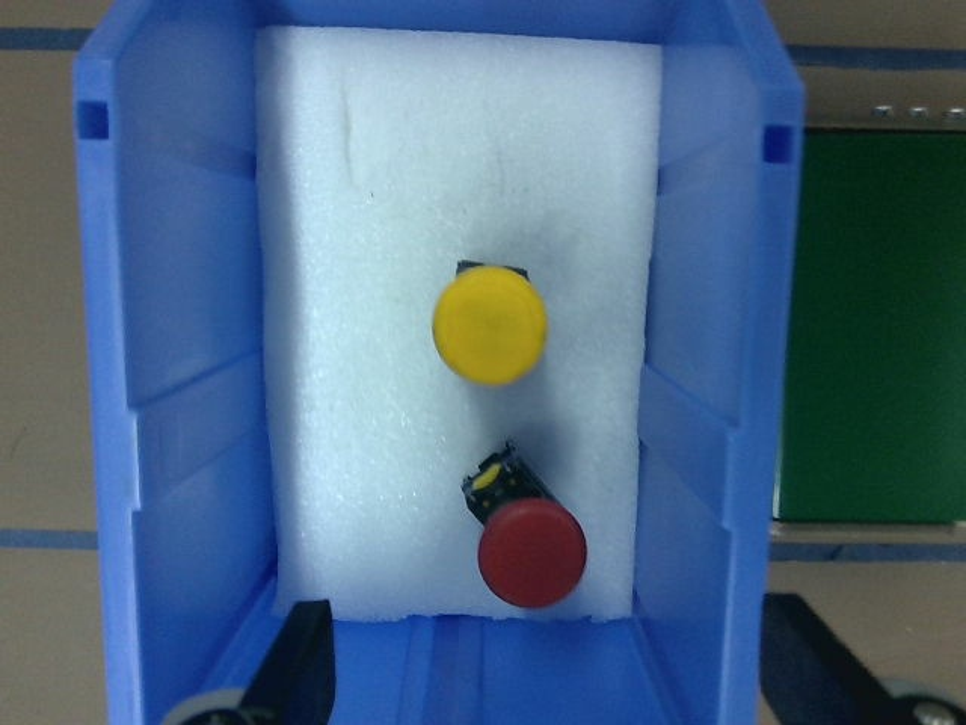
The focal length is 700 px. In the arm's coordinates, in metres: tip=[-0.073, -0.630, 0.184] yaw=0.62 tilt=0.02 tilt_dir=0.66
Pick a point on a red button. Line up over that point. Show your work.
Red button: at (532, 555)
Going straight down, the gripper lands at: (520, 505)
Offset right in the image ≈ 0.004 m
Offset up in the image ≈ -0.017 m
Image right, in the arm's axes = (cos(yaw), sin(yaw)) = (cos(0.62), sin(0.62)) = (0.814, 0.581)
Image up, in the arm's axes = (-sin(yaw), cos(yaw)) = (-0.581, 0.814)
Move = offset right × image right + offset up × image up = 0.004 × (0.814, 0.581) + (-0.017) × (-0.581, 0.814) = (0.013, -0.012) m
Target = tip + move = (-0.073, -0.630) + (0.013, -0.012) = (-0.060, -0.642) m
Length of the move = √(0.013² + (-0.012)²) = 0.018 m
Lined up to begin with (within 0.02 m)? 0.018 < 0.02, so yes
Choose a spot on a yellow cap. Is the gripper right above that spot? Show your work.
Yellow cap: at (491, 316)
Going straight down, the gripper lands at: (520, 505)
Offset right in the image ≈ -0.008 m
Offset up in the image ≈ 0.066 m
Image right, in the arm's axes = (cos(yaw), sin(yaw)) = (cos(0.62), sin(0.62)) = (0.814, 0.581)
Image up, in the arm's axes = (-sin(yaw), cos(yaw)) = (-0.581, 0.814)
Move = offset right × image right + offset up × image up = -0.008 × (0.814, 0.581) + 0.066 × (-0.581, 0.814) = (-0.045, 0.049) m
Target = tip + move = (-0.073, -0.630) + (-0.045, 0.049) = (-0.118, -0.581) m
Length of the move = √((-0.045)² + 0.049²) = 0.067 m
Lined up (within 0.02 m)? 0.067 ≥ 0.02, so no
